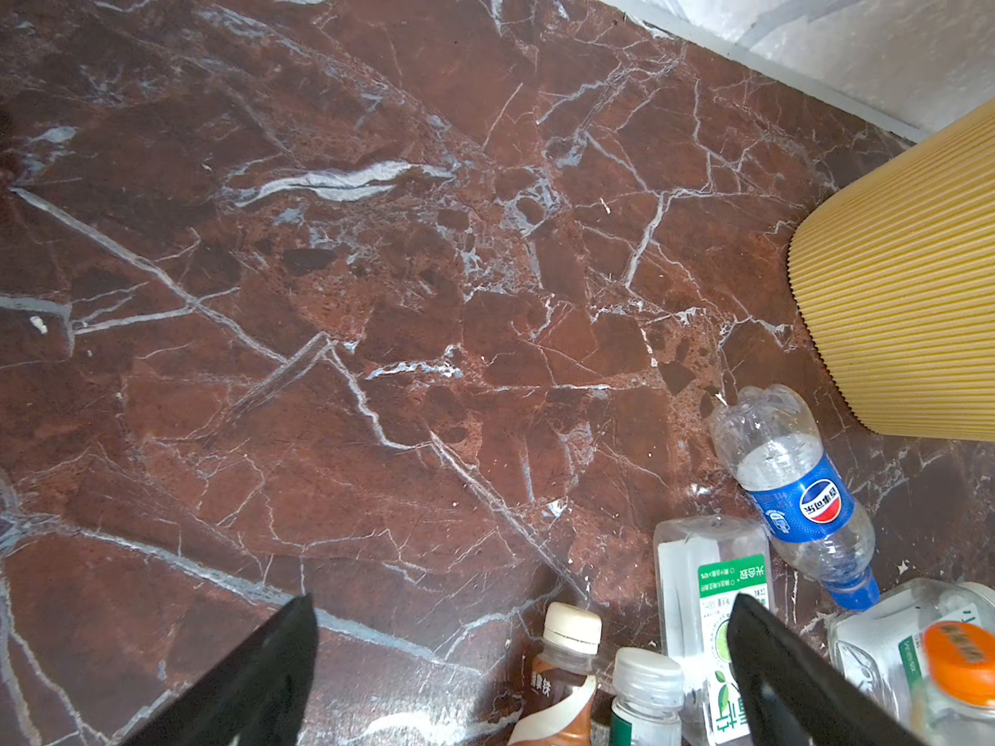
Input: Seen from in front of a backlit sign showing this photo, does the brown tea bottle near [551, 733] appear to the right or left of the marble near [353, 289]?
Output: Right.
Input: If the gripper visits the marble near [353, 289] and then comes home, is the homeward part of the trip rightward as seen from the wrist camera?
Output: Yes.
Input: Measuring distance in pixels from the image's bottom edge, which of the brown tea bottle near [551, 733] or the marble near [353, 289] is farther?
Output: The marble.
